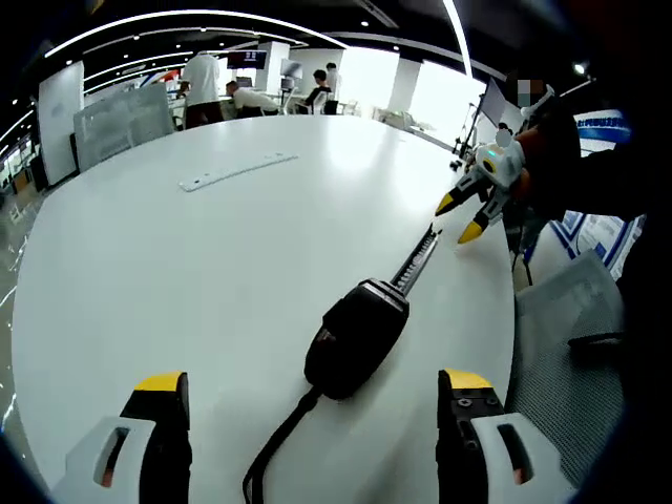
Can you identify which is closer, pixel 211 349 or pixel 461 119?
pixel 211 349

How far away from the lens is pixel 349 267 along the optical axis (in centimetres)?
27.3

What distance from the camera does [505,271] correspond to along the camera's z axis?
0.35 m

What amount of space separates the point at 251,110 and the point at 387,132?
2.68 meters

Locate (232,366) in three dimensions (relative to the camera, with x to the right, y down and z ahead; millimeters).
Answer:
(-77, 84, 165)

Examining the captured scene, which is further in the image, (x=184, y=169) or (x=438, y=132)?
(x=438, y=132)

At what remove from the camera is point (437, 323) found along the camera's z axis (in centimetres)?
23.4

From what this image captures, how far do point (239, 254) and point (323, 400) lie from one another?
186 millimetres

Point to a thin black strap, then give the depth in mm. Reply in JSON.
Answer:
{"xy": [270, 445], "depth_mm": 122}

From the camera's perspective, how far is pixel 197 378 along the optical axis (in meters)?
0.15

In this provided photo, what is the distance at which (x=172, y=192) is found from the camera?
32.8 centimetres

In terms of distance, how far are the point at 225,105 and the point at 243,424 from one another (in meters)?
3.79

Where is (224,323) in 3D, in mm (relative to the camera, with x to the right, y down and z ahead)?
(-94, 53, 191)

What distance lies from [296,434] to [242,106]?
3829 millimetres

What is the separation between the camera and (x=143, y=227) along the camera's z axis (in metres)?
0.26

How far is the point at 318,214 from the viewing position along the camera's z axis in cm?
34.2

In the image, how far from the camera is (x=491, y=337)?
0.23 m

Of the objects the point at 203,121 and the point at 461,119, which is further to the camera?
the point at 461,119
